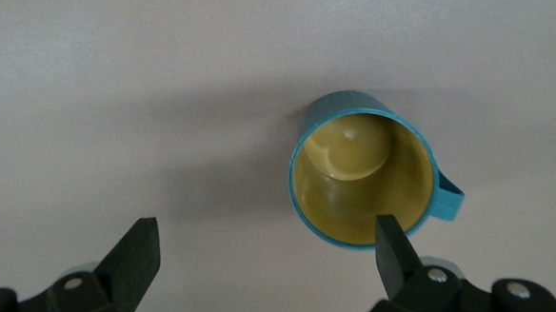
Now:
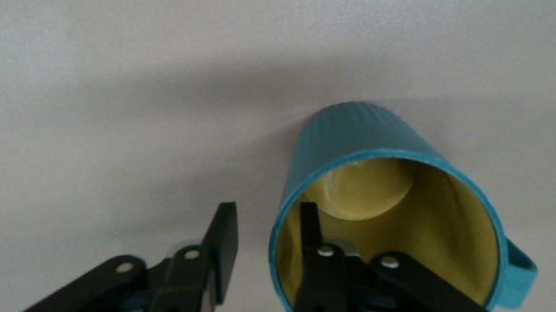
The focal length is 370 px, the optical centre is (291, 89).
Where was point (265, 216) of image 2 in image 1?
[279, 178]
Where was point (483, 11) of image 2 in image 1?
[441, 26]
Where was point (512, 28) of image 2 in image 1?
[463, 38]
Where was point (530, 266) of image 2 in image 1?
[458, 192]
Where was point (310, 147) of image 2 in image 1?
[316, 114]
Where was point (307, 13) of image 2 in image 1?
[314, 25]
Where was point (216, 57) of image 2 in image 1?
[246, 56]
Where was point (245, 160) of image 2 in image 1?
[265, 134]
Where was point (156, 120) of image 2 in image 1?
[199, 103]
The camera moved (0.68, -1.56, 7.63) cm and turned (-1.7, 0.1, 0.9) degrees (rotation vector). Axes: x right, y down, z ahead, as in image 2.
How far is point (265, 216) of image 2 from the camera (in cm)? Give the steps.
Same point in image 1: (279, 178)
Lens distortion: small
Without the rotation = (279, 178) rotated by (1.7, -0.1, -0.9) degrees = (280, 167)
Disparity in y = 167 - 216 = -49 px
Pixels from centre = 167 - 89 = 78 px
Depth = (focal length · move down - pixels from centre · move ahead) / disparity = (370 · (-1.56) - 78 · 7.63) / (-49) = (-577.2 - 595.14) / (-49) = -1172.34 / (-49) = 23.9 cm
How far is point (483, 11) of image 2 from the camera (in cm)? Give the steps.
Same point in image 1: (441, 26)
Lens distortion: small
Without the rotation = (441, 26) rotated by (1.7, -0.1, -0.9) degrees = (440, 12)
Disparity in x = 440 - 483 = -43 px
Pixels from centre = 440 - 291 = 149 px
Depth = (focal length · move right - pixels from centre · move ahead) / disparity = (370 · 0.68 - 149 · 7.63) / (-43) = (251.6 - 1136.87) / (-43) = -885.27 / (-43) = 20.6 cm
